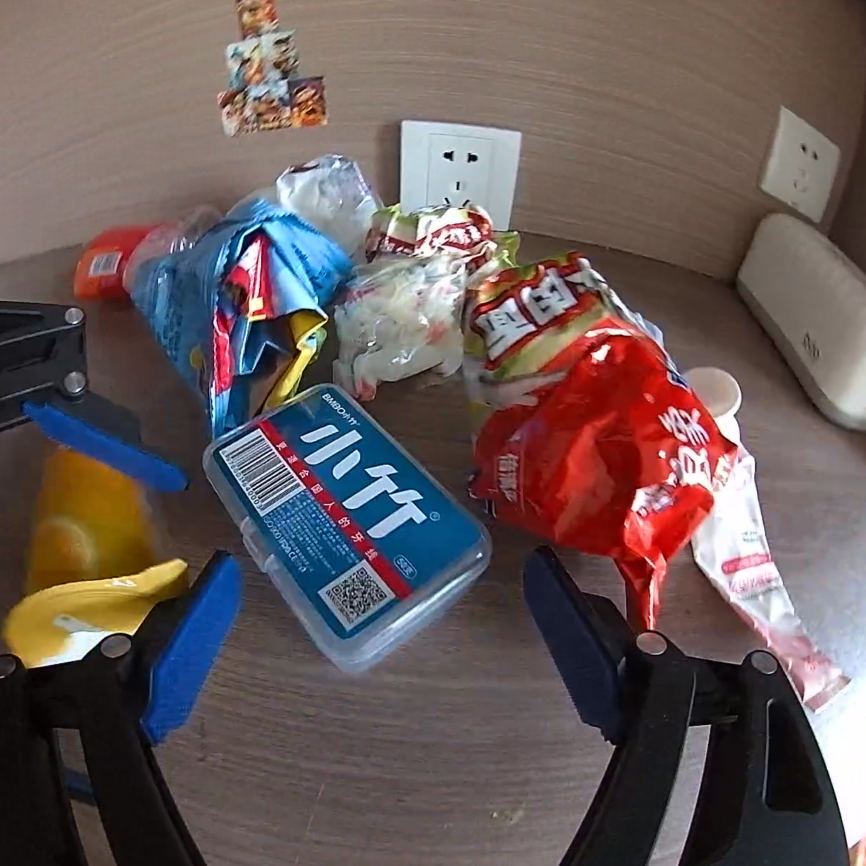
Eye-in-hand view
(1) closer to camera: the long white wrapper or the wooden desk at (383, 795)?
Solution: the wooden desk
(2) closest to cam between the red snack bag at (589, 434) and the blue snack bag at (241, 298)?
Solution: the red snack bag
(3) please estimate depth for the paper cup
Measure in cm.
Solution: 13.1 cm
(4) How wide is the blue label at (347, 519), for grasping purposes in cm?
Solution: 4.9 cm
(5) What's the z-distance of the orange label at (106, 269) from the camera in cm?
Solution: 22.3 cm
